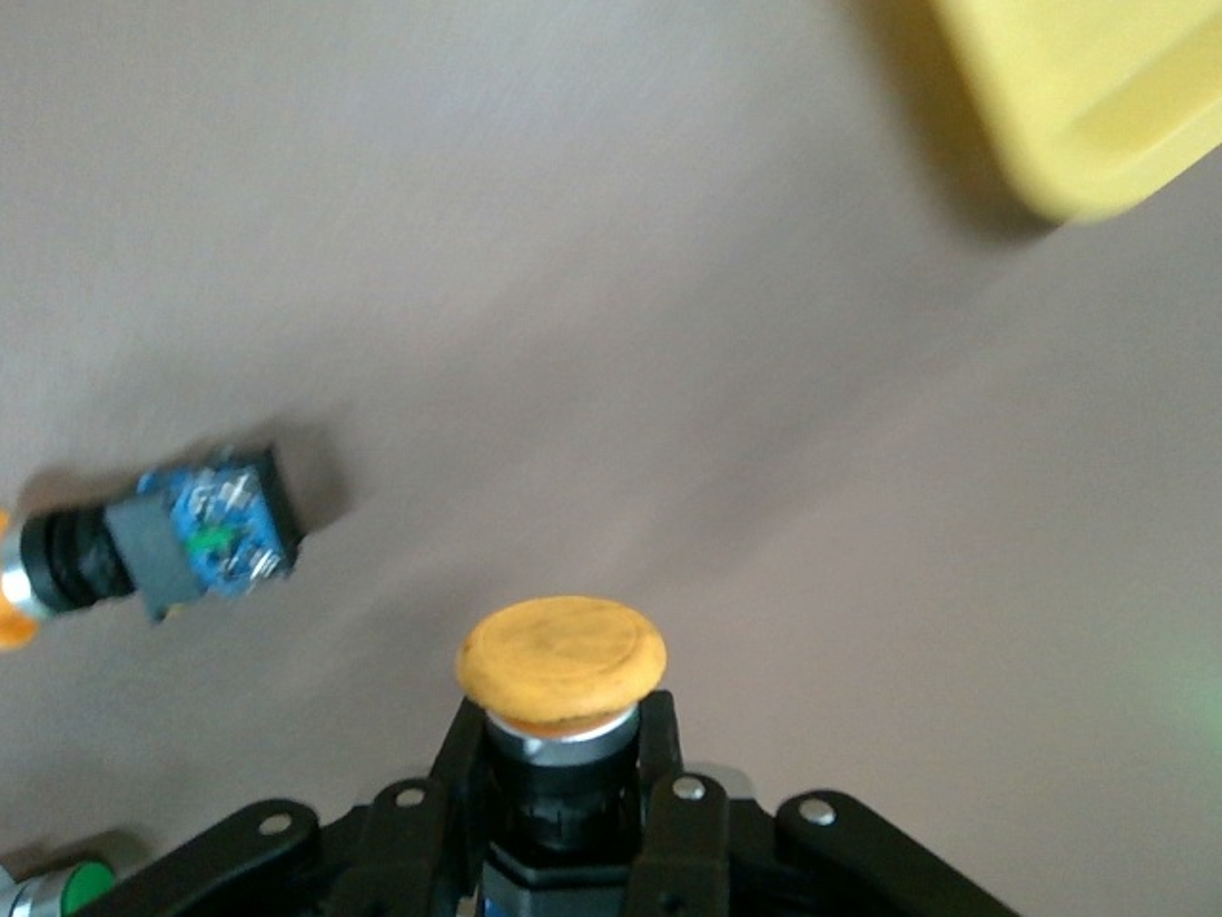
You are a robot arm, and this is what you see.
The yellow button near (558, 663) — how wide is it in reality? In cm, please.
3.6
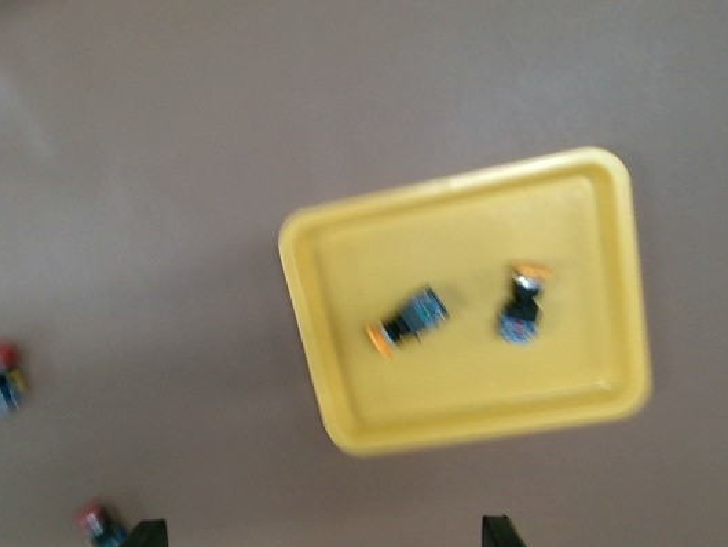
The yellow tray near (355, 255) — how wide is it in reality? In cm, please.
33.4
